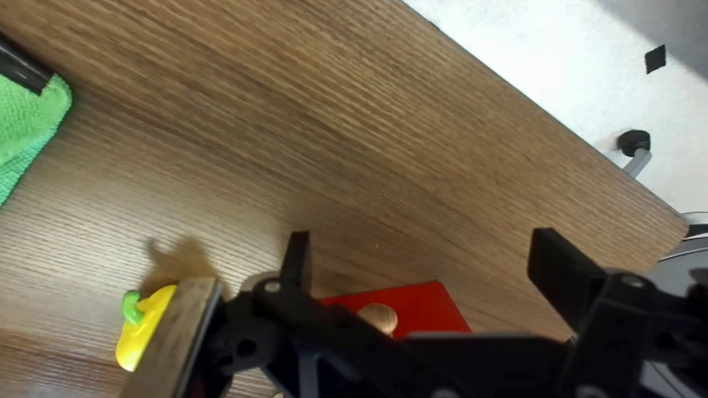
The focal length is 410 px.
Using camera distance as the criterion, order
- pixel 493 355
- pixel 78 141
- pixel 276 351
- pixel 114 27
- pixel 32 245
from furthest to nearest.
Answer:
pixel 32 245
pixel 78 141
pixel 114 27
pixel 276 351
pixel 493 355

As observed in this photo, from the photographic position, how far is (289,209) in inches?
9.68

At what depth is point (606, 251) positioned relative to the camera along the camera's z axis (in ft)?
1.018

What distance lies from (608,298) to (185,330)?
0.104m

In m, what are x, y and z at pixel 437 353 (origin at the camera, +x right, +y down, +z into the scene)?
(0.018, 0.034, 0.090)

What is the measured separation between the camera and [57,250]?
23.5 centimetres

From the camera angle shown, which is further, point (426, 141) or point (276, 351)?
point (426, 141)

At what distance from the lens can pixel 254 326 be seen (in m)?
0.110

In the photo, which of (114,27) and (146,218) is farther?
(146,218)

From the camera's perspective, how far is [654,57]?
2.571 feet

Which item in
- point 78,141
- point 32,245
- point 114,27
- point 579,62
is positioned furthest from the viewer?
point 579,62

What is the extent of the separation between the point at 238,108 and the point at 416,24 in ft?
0.326

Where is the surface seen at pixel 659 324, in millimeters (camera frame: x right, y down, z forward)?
(83, 34, 111)

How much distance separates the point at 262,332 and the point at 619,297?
0.096 metres

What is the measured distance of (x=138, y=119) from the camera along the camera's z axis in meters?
0.205

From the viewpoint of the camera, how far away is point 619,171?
0.891 feet

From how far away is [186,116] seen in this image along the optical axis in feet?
0.681

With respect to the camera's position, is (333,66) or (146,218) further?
(146,218)

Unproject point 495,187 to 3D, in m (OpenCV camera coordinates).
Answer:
(0.090, -0.009, 0.262)

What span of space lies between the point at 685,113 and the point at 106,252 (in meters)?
1.085

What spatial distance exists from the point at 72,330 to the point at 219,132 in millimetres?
175

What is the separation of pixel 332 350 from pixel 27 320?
272mm

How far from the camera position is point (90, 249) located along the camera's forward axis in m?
0.238
